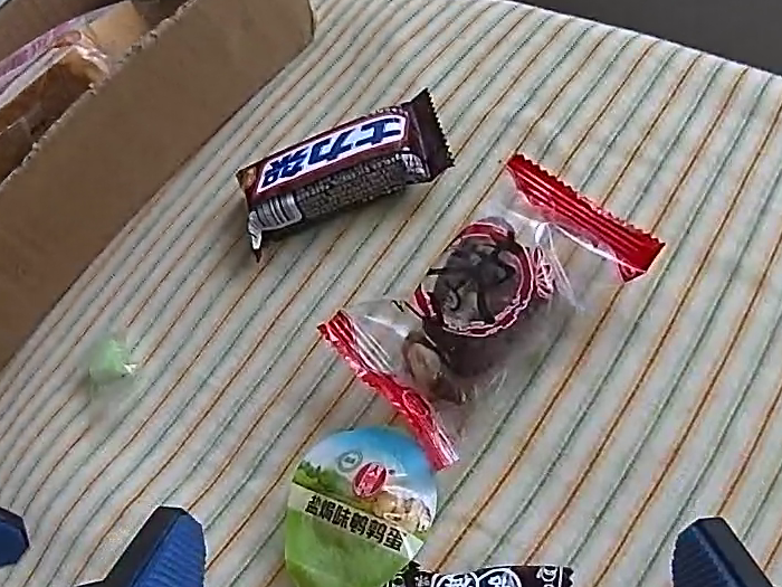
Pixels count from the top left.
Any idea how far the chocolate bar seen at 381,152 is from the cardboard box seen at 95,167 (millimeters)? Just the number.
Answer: 112
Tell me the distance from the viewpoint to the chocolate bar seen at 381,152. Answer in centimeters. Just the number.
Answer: 22.1
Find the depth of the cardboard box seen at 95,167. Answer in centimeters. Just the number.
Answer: 23.4
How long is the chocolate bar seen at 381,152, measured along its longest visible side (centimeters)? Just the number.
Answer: 7.1
